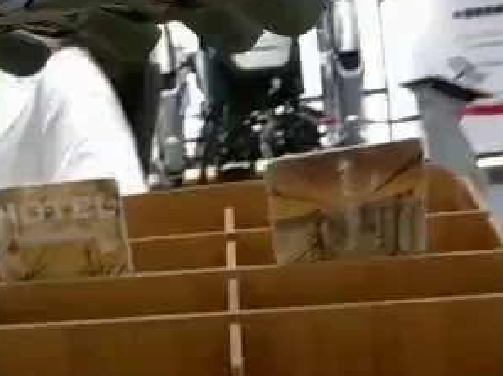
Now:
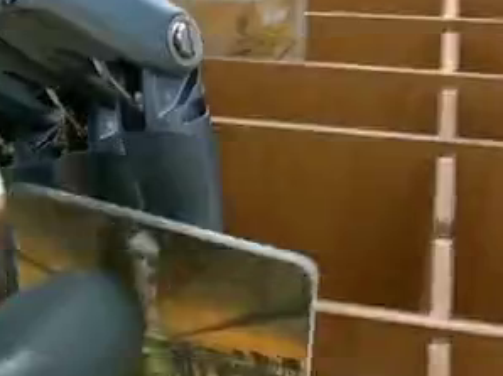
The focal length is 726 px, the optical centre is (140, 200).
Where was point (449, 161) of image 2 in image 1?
[236, 326]
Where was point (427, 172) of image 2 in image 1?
[225, 336]
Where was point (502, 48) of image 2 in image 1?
[264, 247]
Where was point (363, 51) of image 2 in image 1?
[174, 261]
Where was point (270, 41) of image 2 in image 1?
[108, 263]
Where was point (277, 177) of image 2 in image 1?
[128, 358]
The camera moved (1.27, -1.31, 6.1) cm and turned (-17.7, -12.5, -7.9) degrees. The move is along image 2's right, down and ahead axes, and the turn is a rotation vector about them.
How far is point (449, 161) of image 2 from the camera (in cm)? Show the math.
Same point in image 1: (236, 326)
Lens distortion: small
Corrected for the turn = (236, 326) rotated by (17.7, 12.5, 7.9) degrees = (400, 124)
Disparity in x = 400 - 449 = -49 px
Pixels from centre = 400 - 140 = 260 px
Depth = (focal length × move right - pixels from centre × move ahead) / disparity = (726 × 1.27 - 260 × 6.1) / (-49) = (922.02 - 1586) / (-49) = -663.98 / (-49) = 13.6 cm
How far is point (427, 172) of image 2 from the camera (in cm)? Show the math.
Same point in image 1: (225, 336)
Lens distortion: small
Corrected for the turn = (225, 336) rotated by (17.7, 12.5, 7.9) degrees = (386, 133)
Disparity in x = 386 - 427 = -41 px
Pixels from centre = 386 - 140 = 246 px
Depth = (focal length × move right - pixels from centre × move ahead) / disparity = (726 × 1.27 - 246 × 6.1) / (-41) = (922.02 - 1500.6) / (-41) = -578.58 / (-41) = 14.1 cm
